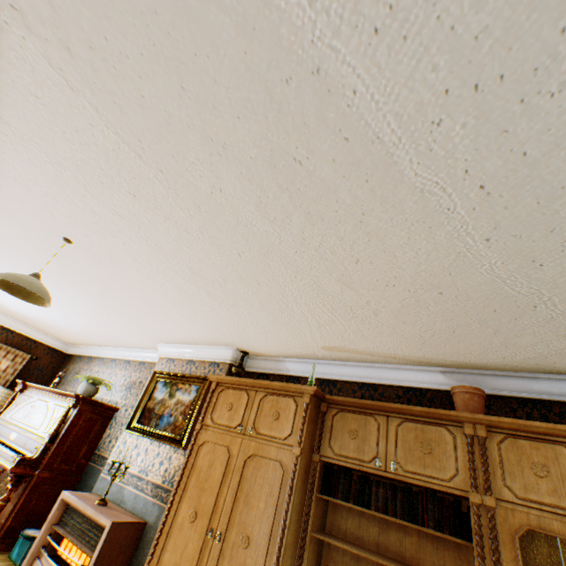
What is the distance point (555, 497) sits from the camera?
76.5 inches

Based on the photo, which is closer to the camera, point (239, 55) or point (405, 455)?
point (239, 55)

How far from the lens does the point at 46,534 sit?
11.5 ft

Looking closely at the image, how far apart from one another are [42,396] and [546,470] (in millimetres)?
7554

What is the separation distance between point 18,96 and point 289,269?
6.64ft

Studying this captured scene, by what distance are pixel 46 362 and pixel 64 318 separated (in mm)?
2792

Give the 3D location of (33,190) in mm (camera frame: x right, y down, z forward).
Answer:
(-2102, -777, 2381)

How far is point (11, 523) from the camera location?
3986mm

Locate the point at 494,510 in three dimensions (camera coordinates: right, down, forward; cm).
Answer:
(152, 164, 204)

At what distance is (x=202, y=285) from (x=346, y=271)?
158 cm

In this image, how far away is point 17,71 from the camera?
1530mm

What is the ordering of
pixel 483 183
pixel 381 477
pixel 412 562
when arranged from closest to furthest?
pixel 483 183 → pixel 412 562 → pixel 381 477

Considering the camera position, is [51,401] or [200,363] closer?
[200,363]

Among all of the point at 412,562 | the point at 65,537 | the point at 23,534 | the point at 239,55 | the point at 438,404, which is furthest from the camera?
the point at 23,534

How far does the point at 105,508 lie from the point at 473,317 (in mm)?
4661

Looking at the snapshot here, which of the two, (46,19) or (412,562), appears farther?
(412,562)

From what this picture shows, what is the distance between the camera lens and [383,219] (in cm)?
174

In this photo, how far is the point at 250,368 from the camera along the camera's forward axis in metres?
4.57

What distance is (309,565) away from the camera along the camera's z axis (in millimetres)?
2404

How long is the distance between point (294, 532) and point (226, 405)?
1355mm

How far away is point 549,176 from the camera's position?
1307mm

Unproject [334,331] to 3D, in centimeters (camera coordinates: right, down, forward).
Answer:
(57, 54, 314)

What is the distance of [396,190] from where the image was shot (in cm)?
156
